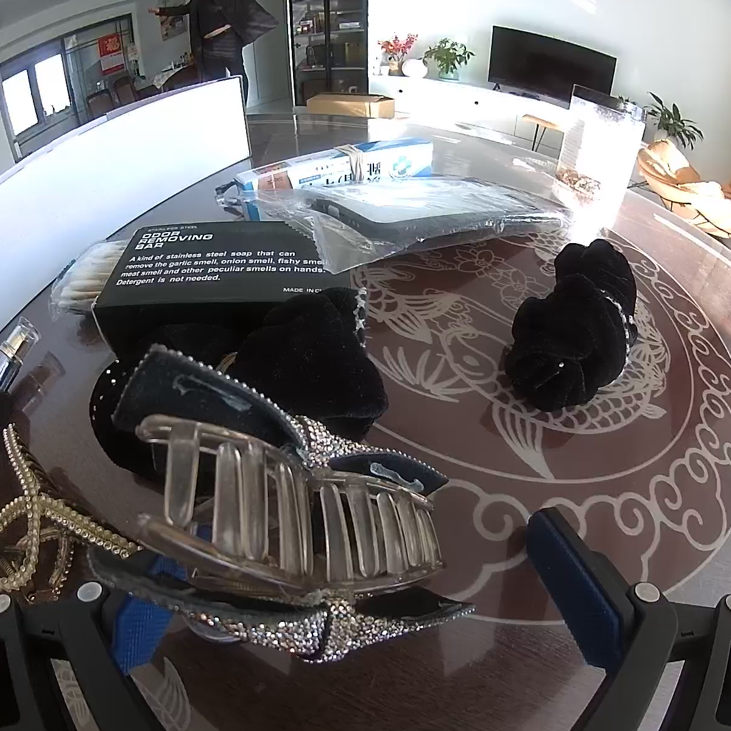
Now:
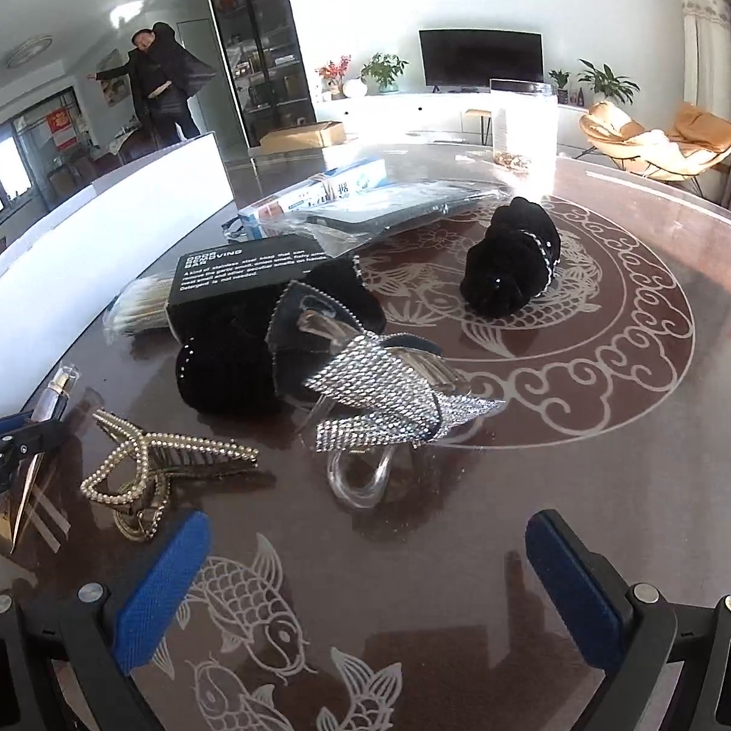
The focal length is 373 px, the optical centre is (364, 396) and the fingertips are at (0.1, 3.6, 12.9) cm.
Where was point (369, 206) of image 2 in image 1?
[401, 202]
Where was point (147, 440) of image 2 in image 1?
[40, 506]
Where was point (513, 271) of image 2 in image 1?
[585, 354]
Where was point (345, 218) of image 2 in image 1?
[365, 214]
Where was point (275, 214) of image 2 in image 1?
[280, 188]
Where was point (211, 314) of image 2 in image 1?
[146, 331]
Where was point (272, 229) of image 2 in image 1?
[269, 209]
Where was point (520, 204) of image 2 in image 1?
[605, 252]
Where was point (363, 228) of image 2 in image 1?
[387, 233]
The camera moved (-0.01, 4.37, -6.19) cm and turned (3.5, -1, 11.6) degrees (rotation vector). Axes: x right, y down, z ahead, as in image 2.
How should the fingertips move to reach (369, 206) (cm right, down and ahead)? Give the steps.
Same point in image 1: (401, 202)
Lens distortion: too large to triangulate
Estimated depth ≈ 25.4 cm
Right of the camera ≈ 0.3 cm
Down from the camera ≈ -14.2 cm
Offset = (right, down, depth) - fingertips = (0.3, -14.2, 25.4) - (0.1, 3.6, 12.9) = (0.2, -17.8, 12.5) cm
Would closing now pinch that exact spot? no
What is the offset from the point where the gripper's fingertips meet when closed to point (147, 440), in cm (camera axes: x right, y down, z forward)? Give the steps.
Same point in image 1: (40, 506)
Lens distortion: too large to triangulate
Estimated depth ≈ 13.8 cm
Right of the camera ≈ -9.2 cm
Down from the camera ≈ 1.9 cm
Offset = (right, down, depth) - fingertips = (-9.2, 1.9, 13.8) - (0.1, 3.6, 12.9) = (-9.3, -1.7, 0.9) cm
Would closing now pinch that exact spot? no
